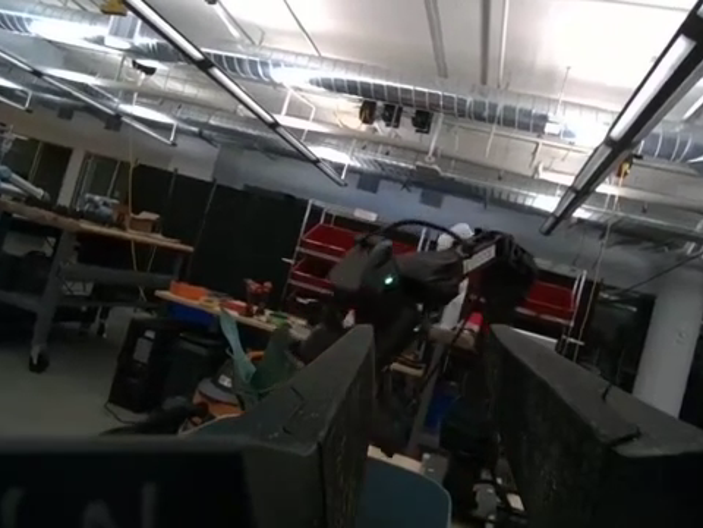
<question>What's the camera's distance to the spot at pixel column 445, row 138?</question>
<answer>4.40m</answer>
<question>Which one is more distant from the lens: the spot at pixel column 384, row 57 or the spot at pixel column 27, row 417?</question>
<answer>the spot at pixel column 384, row 57</answer>
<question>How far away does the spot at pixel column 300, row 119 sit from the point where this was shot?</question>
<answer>4.60m</answer>
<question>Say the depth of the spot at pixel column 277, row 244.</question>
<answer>4.04m</answer>
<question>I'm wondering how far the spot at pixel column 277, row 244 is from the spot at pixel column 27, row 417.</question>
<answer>2.11m</answer>
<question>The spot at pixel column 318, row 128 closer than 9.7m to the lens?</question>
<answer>yes</answer>
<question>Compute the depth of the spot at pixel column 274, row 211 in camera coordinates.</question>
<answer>4.13m</answer>
